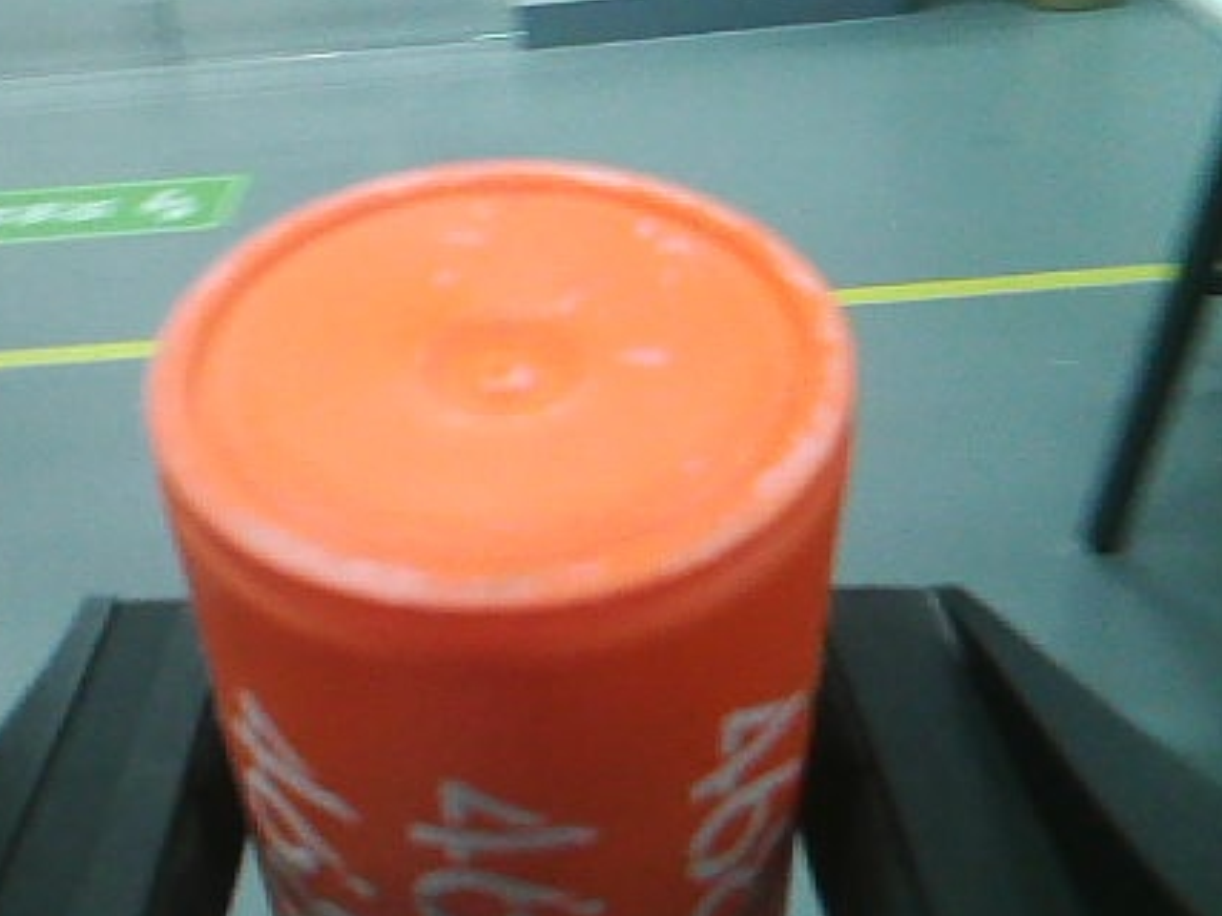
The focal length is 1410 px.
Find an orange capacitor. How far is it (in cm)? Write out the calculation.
Location: (502, 522)
Endpoints: (193, 596), (828, 596)
Size in the image = 828 - 193 = 635 px
True size ~ 3.7 cm
Depth = focal length * true size / size in the image = 1410 * 3.7 / 635 = 8.2 cm
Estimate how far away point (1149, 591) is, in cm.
157.3
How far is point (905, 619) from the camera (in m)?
0.100
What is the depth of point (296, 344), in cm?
8.9
